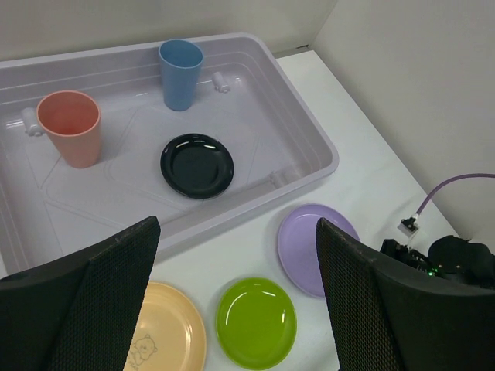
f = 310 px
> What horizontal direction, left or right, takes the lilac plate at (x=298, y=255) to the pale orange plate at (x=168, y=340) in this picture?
left
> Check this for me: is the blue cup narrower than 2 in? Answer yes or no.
No.
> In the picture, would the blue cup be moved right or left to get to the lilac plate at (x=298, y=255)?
right
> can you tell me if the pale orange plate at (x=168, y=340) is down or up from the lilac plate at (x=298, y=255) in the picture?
down
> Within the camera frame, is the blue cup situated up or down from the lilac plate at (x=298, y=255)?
up
